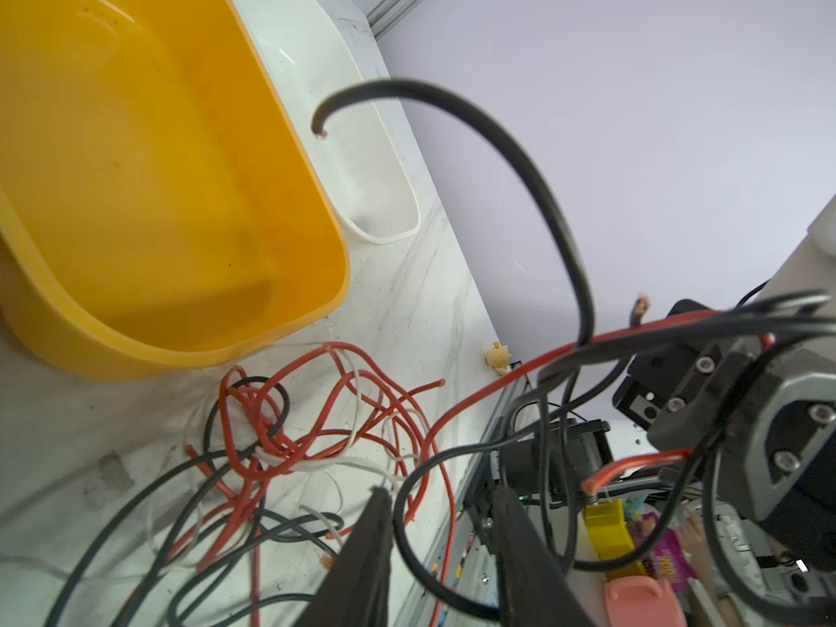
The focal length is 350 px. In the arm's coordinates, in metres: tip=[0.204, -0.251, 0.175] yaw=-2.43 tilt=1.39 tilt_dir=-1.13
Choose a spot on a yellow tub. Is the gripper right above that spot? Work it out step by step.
Yellow tub: at (172, 253)
Going straight down, the gripper lands at: (145, 582)
Offset right in the image ≈ -0.068 m (measured parallel to the ground, though from here the point appears right of the landing spot)
Offset up in the image ≈ 0.142 m
Image right, in the arm's axes = (cos(yaw), sin(yaw)) = (cos(-2.43), sin(-2.43)) = (-0.757, -0.653)
Image up, in the arm's axes = (-sin(yaw), cos(yaw)) = (0.653, -0.757)
Move = offset right · image right + offset up · image up = -0.068 · (-0.757, -0.653) + 0.142 · (0.653, -0.757) = (0.144, -0.063) m
Goal = tip + move = (0.204, -0.251) + (0.144, -0.063) = (0.348, -0.314) m
Length of the move = √(0.144² + (-0.063)²) = 0.157 m
Lined up (within 0.02 m)? 0.157 ≥ 0.02, so no
